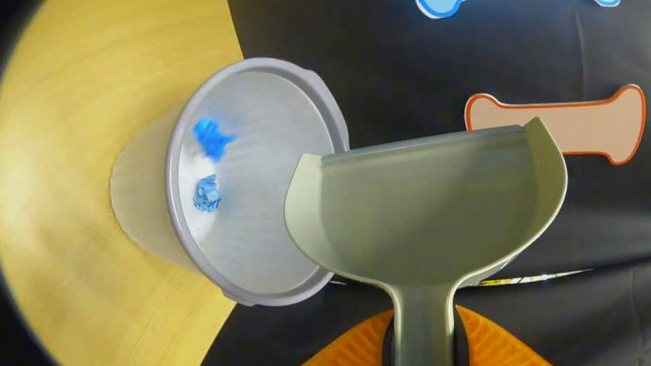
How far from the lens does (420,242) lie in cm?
14.4

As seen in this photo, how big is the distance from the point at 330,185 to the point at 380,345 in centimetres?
11.6

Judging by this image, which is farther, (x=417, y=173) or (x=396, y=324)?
(x=417, y=173)

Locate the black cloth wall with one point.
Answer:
(570, 258)

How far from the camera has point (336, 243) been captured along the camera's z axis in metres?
0.166

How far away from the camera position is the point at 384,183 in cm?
17.3

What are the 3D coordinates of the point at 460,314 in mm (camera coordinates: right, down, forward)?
(54, 64, 109)

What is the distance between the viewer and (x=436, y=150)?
168 millimetres

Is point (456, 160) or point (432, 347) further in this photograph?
point (456, 160)

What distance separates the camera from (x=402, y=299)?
115 millimetres

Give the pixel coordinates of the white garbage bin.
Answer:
[250,179]

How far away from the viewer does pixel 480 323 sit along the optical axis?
3.94 inches

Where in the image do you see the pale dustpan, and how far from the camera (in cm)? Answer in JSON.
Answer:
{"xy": [430, 208], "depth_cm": 15.3}

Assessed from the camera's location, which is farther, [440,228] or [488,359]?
[440,228]

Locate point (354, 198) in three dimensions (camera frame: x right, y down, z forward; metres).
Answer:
(0.017, 0.010, 0.178)

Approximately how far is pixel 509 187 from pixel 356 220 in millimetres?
87

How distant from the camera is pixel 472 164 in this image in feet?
0.505

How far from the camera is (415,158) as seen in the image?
0.171 m

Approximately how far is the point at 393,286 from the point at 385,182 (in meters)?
0.073

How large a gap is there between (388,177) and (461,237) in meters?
0.058
